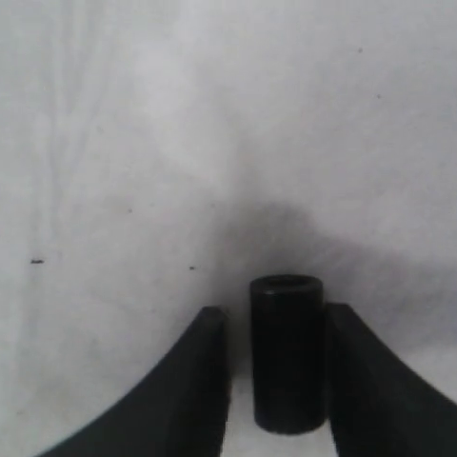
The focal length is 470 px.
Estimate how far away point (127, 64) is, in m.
0.119
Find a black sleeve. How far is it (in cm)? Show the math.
Location: (288, 366)
Edge pixels: (287, 274), (289, 434)
Apparent span = √((289 − 287)² + (434 − 274)²) = 160 px
Actual span ≈ 3.7 cm
Distance from the camera = focal length × actual span ÷ apparent span = 470 × 3.7 ÷ 160 = 10.9 cm
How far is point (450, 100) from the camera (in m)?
0.125
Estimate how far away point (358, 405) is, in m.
0.082
